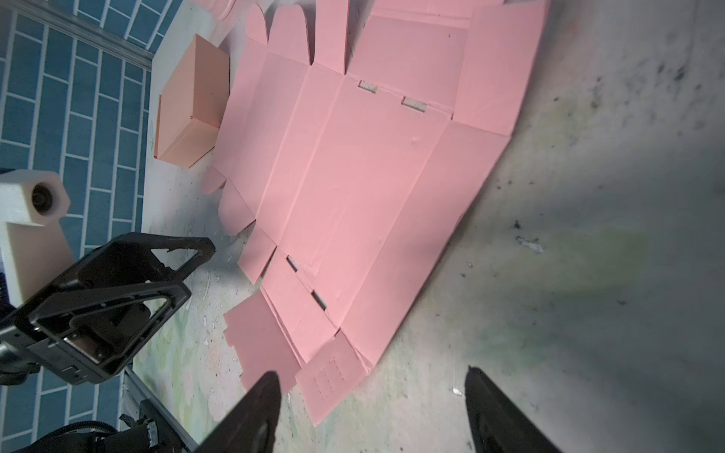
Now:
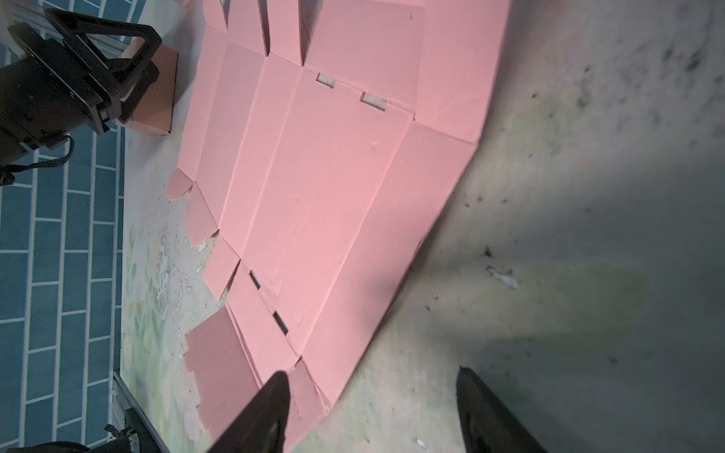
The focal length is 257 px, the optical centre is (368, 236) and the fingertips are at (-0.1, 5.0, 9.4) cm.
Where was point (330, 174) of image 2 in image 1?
[371, 166]
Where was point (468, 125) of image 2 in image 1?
[503, 121]
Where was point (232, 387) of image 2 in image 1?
[271, 358]
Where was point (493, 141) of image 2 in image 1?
[521, 135]
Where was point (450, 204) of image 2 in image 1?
[485, 187]
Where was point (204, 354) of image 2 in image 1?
[243, 330]
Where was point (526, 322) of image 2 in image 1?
[551, 279]
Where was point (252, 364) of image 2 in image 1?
[289, 339]
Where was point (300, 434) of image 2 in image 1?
[338, 398]
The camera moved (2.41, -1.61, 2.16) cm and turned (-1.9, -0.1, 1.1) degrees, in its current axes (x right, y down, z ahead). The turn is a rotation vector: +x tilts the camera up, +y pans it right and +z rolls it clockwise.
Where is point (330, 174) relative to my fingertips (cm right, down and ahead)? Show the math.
Same point in image 1: (371, 166)
Lens distortion: small
Corrected for the turn = (371, 166) rotated by (1.9, 0.1, -1.1) degrees = (370, 157)
Parallax in x = 370 - 330 = 40 px
Pixels from centre = 370 - 368 = 2 px
Depth = (focal length * move right - pixels from centre * move ahead) / parallax = (257 * 2.41 - 2 * 2.16) / 40 = (619.37 - 4.32) / 40 = 615.05 / 40 = 15.4 cm
Right of the camera: about -2.3 cm
Down from the camera: about -3.5 cm
Offset = (right, down, depth) - fingertips = (-2.3, -3.5, 15.4) - (-0.1, 5.0, 9.4) = (-2.2, -8.5, 6.0) cm
Would closing now pinch that exact spot? no
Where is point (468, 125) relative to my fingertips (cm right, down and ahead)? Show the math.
Same point in image 1: (503, 121)
Lens distortion: small
Corrected for the turn = (503, 121) rotated by (1.9, 0.1, -1.1) degrees = (503, 108)
Parallax in x = 503 - 468 = 35 px
Pixels from centre = 503 - 368 = 135 px
Depth = (focal length * move right - pixels from centre * move ahead) / parallax = (257 * 2.41 - 135 * 2.16) / 35 = (619.37 - 291.6) / 35 = 327.77 / 35 = 9.4 cm
Right of the camera: about 3.7 cm
Down from the camera: about -3.8 cm
Offset = (right, down, depth) - fingertips = (3.7, -3.8, 9.4) - (-0.1, 5.0, 9.4) = (3.8, -8.8, 0.0) cm
Would closing now pinch that exact spot? no
